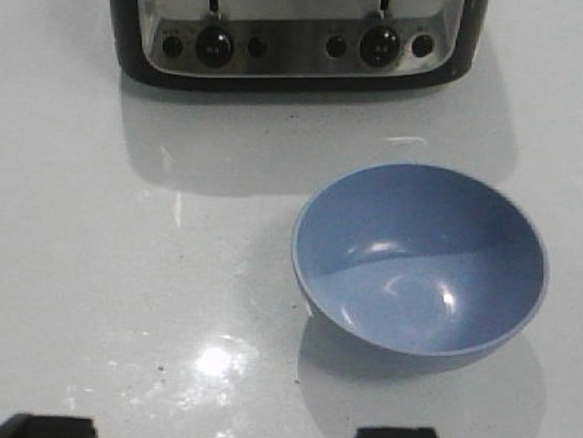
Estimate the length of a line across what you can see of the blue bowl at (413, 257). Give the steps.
Physical size ≈ 13.5 cm
Opposite edges: (316, 193), (522, 328)
Apparent size = √((522 − 316)² + (328 − 193)²) = 246 px
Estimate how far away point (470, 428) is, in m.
0.386
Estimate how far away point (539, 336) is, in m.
0.418
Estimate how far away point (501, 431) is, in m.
0.384
